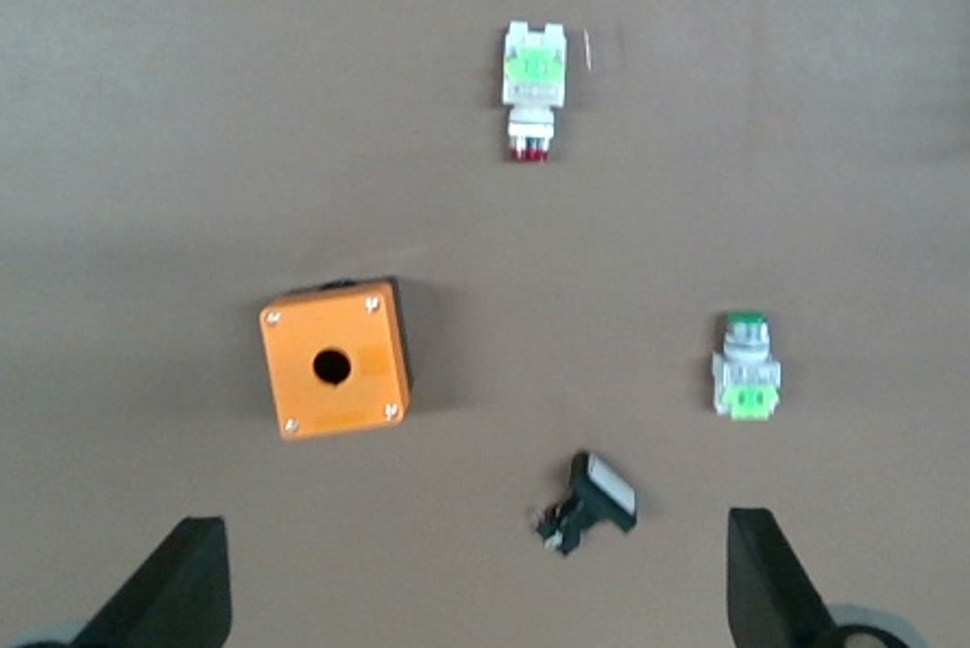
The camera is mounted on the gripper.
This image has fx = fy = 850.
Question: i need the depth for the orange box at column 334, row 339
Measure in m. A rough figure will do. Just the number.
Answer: 0.48

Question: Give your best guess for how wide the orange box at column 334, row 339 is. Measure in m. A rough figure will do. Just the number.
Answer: 0.08

